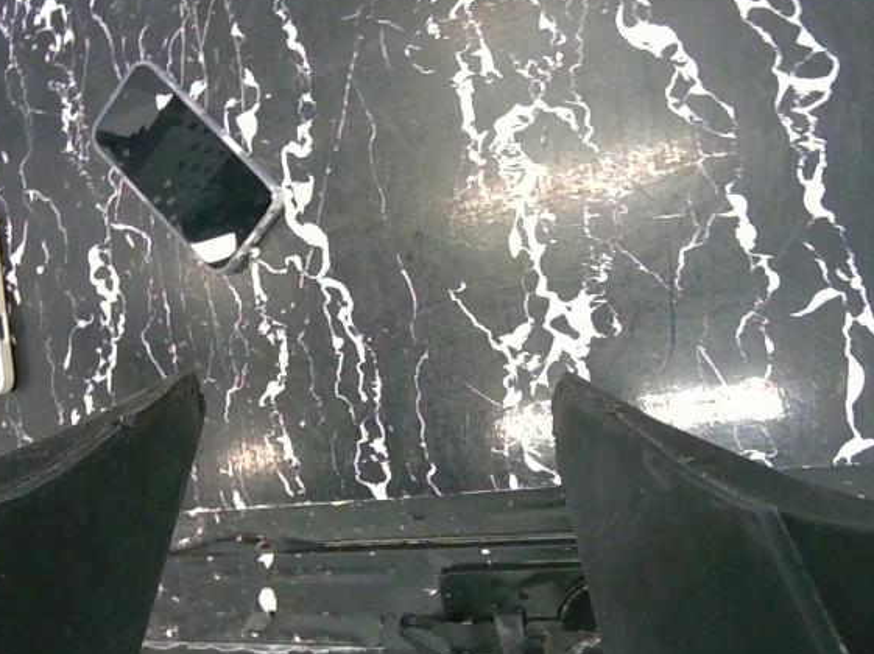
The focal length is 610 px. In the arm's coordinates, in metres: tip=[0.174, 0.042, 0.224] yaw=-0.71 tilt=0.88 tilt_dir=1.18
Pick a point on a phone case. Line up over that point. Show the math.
Phone case: pixel (200, 112)
Spot straight below the gripper: (508, 328)
Offset right in the picture ≈ -0.202 m
Offset up in the picture ≈ 0.138 m
Picture right, in the arm's axes = (cos(yaw), sin(yaw)) = (cos(-0.71), sin(-0.71)) = (0.758, -0.652)
Picture up, in the arm's axes = (-sin(yaw), cos(yaw)) = (0.652, 0.758)
Move = offset right × picture right + offset up × picture up = -0.202 × (0.758, -0.652) + 0.138 × (0.652, 0.758) = (-0.063, 0.236) m
New position = tip + move = (0.174, 0.042) + (-0.063, 0.236) = (0.111, 0.278) m
Distance to move = √((-0.063)² + 0.236²) = 0.244 m
Lined up before the move (within 0.02 m)? 0.244 ≥ 0.02, so no
